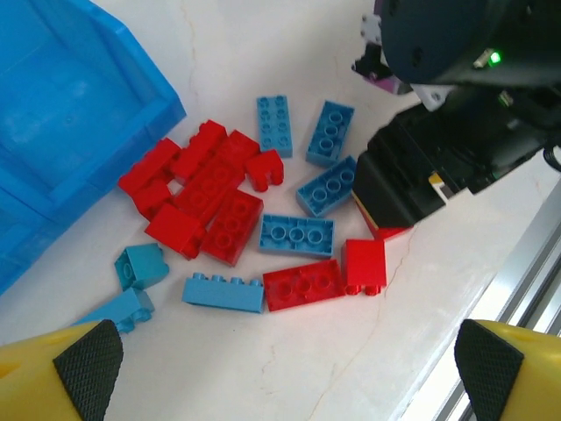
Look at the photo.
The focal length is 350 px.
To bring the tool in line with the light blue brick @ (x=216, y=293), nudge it left.
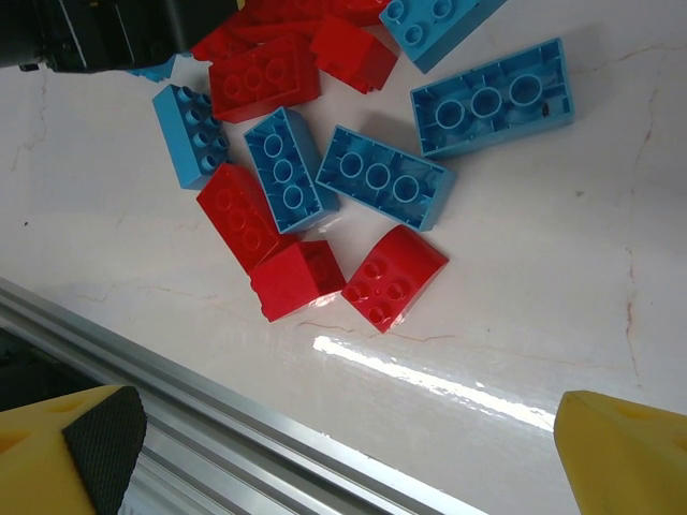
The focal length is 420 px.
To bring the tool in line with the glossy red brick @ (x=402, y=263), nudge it right.
